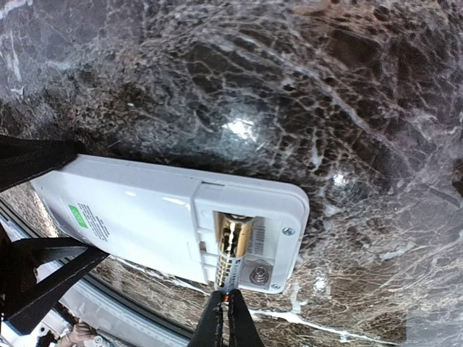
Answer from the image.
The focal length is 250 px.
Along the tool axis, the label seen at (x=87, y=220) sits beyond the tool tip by 22 millimeters.
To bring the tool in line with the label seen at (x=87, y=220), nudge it left.
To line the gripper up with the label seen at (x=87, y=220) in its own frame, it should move 65 millimeters left and 23 millimeters up.
